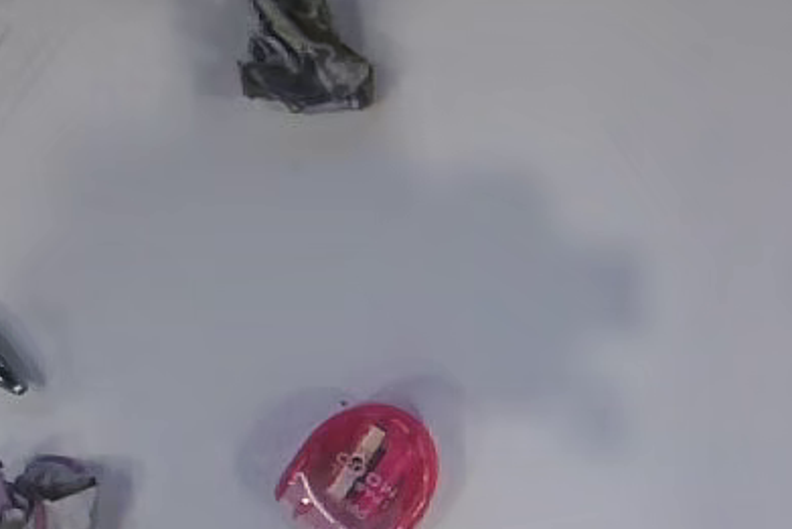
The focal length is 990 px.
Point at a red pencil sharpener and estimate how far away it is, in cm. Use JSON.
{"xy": [359, 483], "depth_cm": 25.7}
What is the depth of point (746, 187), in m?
0.269
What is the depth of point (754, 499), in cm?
27.1
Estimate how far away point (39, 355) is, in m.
0.272
